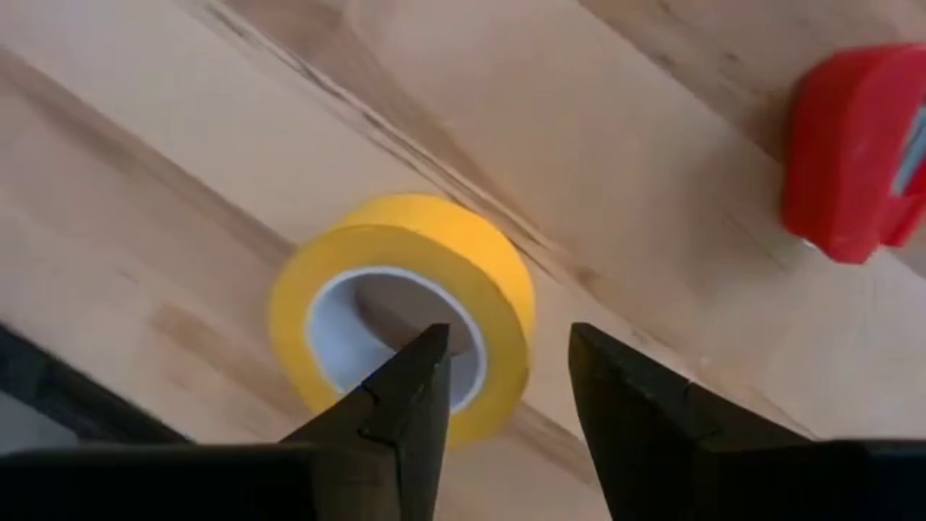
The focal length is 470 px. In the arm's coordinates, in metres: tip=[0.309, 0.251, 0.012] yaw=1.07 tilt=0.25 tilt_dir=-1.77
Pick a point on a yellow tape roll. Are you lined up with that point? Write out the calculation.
Yellow tape roll: at (410, 238)
Where the gripper would land: (515, 343)
Offset right in the picture ≈ -0.023 m
Offset up in the picture ≈ 0.025 m
Picture right, in the arm's axes = (cos(yaw), sin(yaw)) = (cos(1.07), sin(1.07)) = (0.480, 0.877)
Picture up, in the arm's axes = (-sin(yaw), cos(yaw)) = (-0.877, 0.480)
Move = offset right × picture right + offset up × picture up = -0.023 × (0.480, 0.877) + 0.025 × (-0.877, 0.480) = (-0.033, -0.008) m
Target = tip + move = (0.309, 0.251) + (-0.033, -0.008) = (0.276, 0.243) m
Distance to move = √((-0.033)² + (-0.008)²) = 0.034 m
Lined up (within 0.02 m)? 0.034 ≥ 0.02, so no
